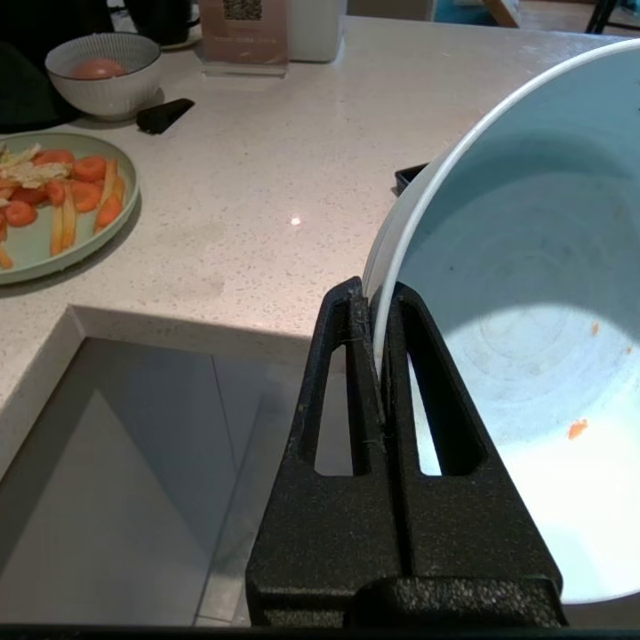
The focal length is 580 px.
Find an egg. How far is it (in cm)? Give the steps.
Position in the image: (97, 68)
Edge pixels: (75, 68), (124, 68)
Span in the image = 124 − 75 = 49 px
True span ≈ 4.7 cm
Distance from the camera = focal length × true span ÷ span in the image = 580 × 4.7 ÷ 49 = 55.6 cm
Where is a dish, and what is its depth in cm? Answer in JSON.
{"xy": [26, 243], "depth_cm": 45.1}
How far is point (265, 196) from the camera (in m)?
0.510
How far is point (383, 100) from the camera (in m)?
0.631
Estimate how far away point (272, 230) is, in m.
0.478
